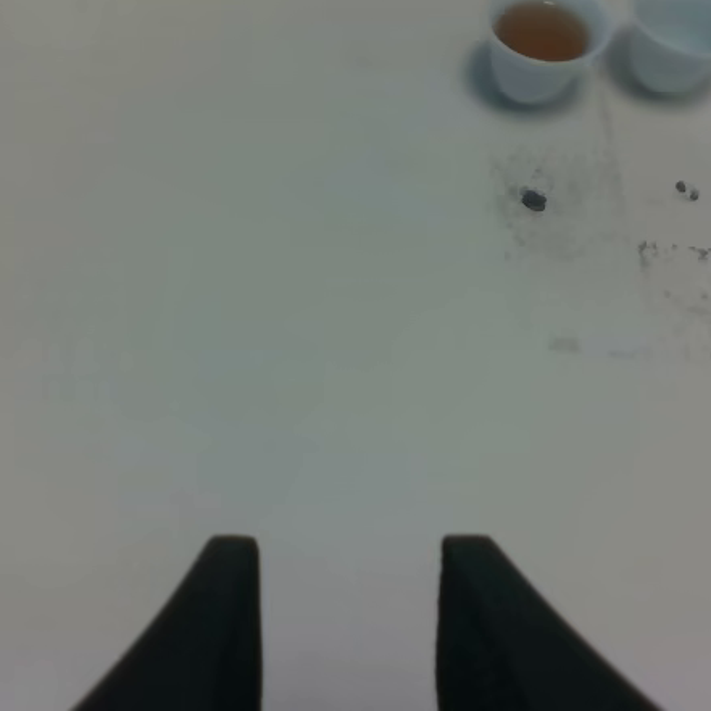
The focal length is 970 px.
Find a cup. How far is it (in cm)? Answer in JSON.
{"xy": [529, 81], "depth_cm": 44.5}
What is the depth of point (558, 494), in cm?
37.3
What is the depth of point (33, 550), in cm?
34.6
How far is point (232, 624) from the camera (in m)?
0.096
